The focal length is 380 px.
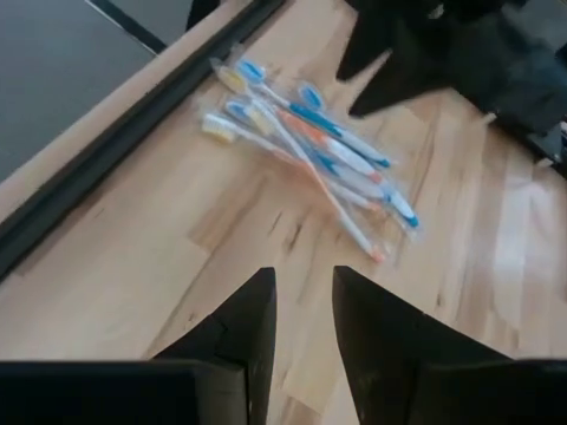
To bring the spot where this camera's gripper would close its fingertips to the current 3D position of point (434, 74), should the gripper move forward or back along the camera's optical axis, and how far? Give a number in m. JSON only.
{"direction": "forward", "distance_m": 0.101}

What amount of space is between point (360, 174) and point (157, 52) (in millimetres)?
1320

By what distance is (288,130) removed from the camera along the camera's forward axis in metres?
0.37

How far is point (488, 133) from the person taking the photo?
53.2cm

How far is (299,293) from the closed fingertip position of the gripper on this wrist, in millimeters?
202

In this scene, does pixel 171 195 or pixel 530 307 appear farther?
pixel 530 307

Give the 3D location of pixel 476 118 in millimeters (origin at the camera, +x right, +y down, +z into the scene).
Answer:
(268, -130, 537)

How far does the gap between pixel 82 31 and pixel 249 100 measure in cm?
130.8

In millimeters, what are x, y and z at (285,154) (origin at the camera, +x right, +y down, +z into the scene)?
(1, -54, 353)

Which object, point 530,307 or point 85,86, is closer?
point 530,307

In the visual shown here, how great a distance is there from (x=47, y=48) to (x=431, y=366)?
1.56 meters

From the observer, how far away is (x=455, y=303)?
37.4 centimetres

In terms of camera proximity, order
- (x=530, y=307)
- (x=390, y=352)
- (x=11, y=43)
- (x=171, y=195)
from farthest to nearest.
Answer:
(x=11, y=43) > (x=530, y=307) > (x=171, y=195) > (x=390, y=352)

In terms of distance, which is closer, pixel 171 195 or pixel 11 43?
pixel 171 195

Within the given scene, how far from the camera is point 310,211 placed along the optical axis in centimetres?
34.5

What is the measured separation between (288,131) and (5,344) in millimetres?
272

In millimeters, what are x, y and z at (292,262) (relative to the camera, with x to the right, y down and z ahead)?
(7, 41, 316)

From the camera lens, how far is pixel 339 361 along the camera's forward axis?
0.30 metres

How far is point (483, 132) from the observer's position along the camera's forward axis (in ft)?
1.74

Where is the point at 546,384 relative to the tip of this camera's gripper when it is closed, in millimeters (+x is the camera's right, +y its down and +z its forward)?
(18, -4, -74)

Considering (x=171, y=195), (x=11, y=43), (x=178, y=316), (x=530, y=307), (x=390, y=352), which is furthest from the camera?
(x=11, y=43)

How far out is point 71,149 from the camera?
26.3 centimetres

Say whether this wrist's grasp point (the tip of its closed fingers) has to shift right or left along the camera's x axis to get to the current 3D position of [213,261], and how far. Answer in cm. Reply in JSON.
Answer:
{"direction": "left", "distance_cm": 6.0}

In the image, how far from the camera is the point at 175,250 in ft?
0.91

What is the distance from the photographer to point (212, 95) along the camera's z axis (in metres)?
0.35

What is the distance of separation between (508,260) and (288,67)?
32.7cm

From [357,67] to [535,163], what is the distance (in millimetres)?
429
